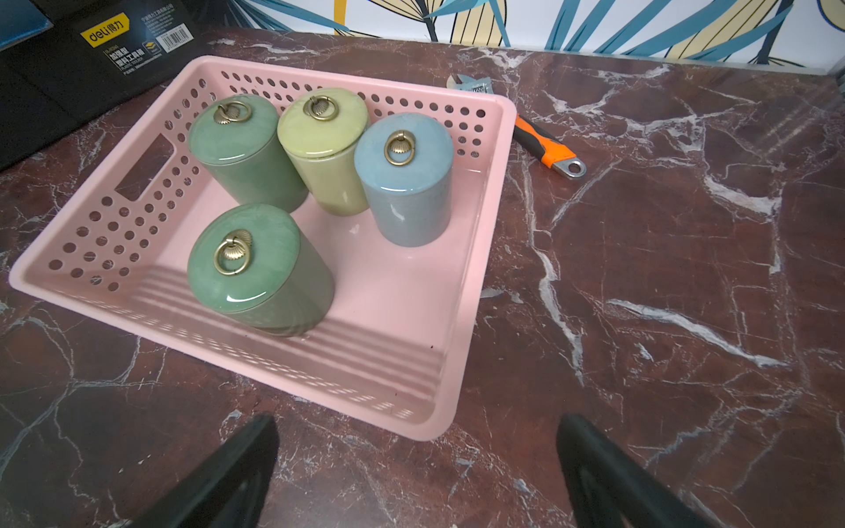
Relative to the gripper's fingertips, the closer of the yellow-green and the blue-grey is the blue-grey.
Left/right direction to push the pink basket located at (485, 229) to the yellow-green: left.
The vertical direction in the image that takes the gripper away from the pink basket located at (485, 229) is down.
